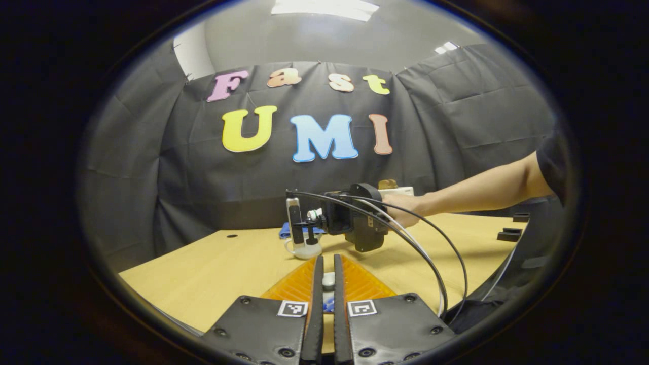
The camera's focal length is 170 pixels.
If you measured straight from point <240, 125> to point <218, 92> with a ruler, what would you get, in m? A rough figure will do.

0.47 metres

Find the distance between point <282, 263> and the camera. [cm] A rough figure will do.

41 centimetres

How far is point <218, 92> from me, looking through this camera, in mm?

814 millimetres

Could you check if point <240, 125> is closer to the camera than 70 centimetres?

no

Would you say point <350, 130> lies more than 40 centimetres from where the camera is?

yes

